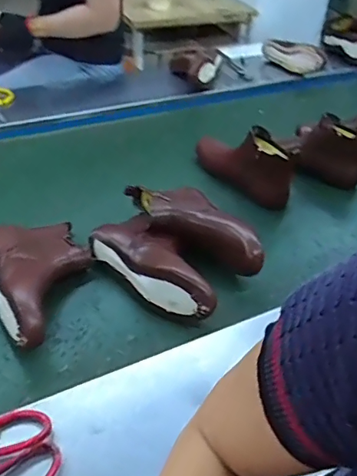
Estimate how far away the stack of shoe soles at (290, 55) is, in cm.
151.1
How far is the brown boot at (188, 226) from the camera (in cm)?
84.6
